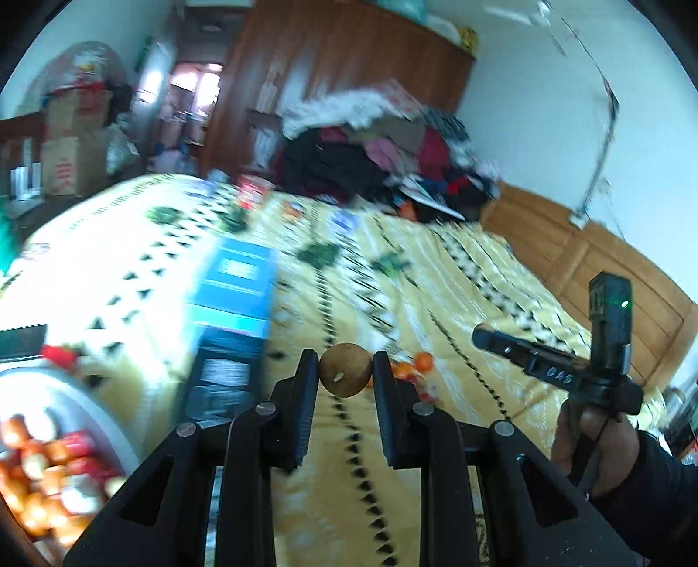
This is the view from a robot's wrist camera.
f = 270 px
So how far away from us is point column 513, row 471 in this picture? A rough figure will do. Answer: 0.05m
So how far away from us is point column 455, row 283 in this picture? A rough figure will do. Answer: 0.96m
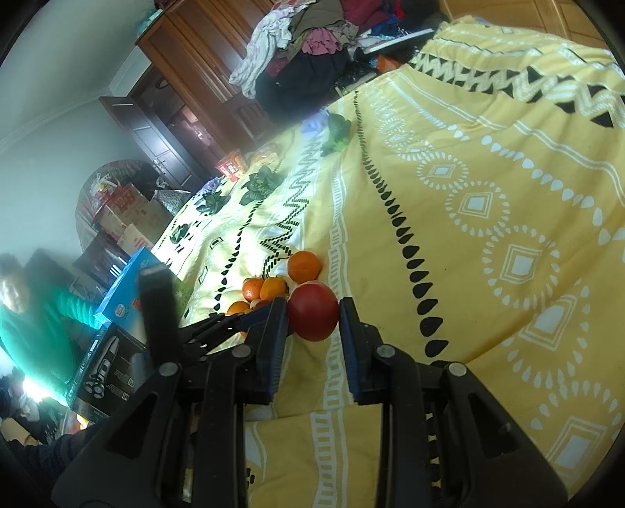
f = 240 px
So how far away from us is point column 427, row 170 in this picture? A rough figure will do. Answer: 0.29m
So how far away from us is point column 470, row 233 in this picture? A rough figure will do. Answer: 0.19m
